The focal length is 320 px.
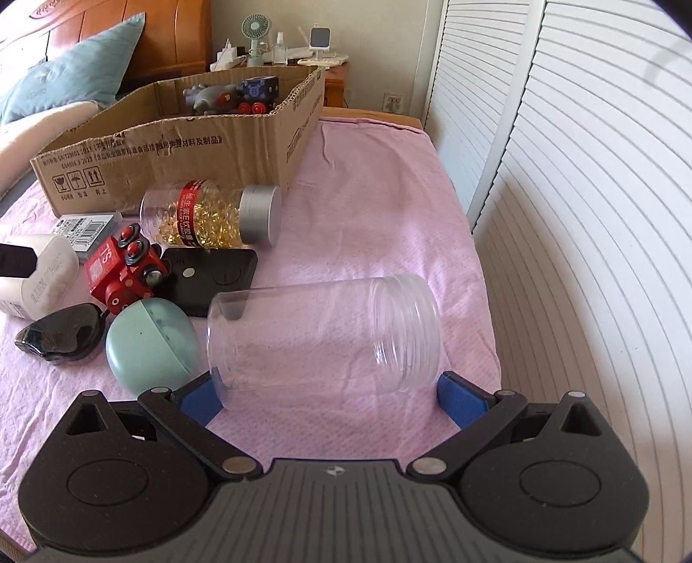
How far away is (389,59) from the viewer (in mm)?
1011

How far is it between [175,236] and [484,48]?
829mm

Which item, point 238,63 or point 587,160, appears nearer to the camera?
point 587,160

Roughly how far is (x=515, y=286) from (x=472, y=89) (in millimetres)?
574

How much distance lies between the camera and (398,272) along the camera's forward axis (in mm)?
202

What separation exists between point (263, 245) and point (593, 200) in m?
0.360

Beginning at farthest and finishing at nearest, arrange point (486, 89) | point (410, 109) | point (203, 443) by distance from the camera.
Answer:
point (410, 109), point (486, 89), point (203, 443)

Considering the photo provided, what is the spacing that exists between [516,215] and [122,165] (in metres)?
0.534

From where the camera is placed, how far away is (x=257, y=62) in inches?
35.05

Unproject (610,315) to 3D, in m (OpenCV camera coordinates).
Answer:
(0.289, 0.020, 0.246)

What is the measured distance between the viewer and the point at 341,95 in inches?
31.85

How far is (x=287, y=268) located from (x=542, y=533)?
190 mm

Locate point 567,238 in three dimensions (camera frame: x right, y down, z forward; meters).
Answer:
(0.296, -0.075, 0.327)

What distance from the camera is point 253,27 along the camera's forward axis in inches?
31.21

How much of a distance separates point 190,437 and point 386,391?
96 millimetres

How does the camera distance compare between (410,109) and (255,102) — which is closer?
(255,102)

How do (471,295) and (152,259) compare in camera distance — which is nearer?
(152,259)

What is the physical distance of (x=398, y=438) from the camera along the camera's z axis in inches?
5.32

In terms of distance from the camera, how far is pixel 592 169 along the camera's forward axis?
0.867ft

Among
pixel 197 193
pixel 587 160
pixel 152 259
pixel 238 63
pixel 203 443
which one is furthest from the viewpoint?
pixel 238 63

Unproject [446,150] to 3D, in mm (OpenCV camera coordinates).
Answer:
(359, -468, 915)

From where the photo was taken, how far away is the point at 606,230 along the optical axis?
252 millimetres

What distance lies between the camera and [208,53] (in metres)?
0.858
